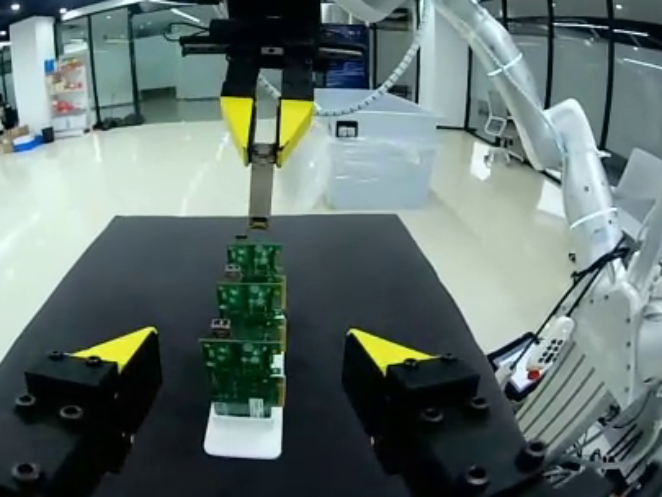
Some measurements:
Query: Depth to the surface at (131, 229), please. Round it. Answer in a sentence.
Result: Looking through the camera, the surface at (131, 229) is about 0.7 m away.
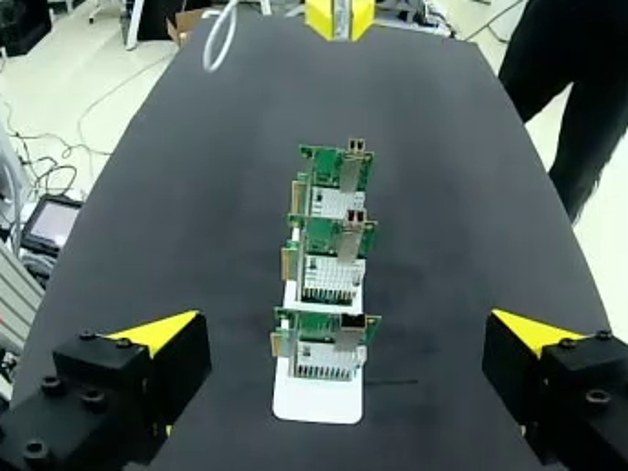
Query: Depth to the boards at (329, 247), please. Round it. Answer in a sentence.
Result: Looking through the camera, the boards at (329, 247) is about 0.3 m away.
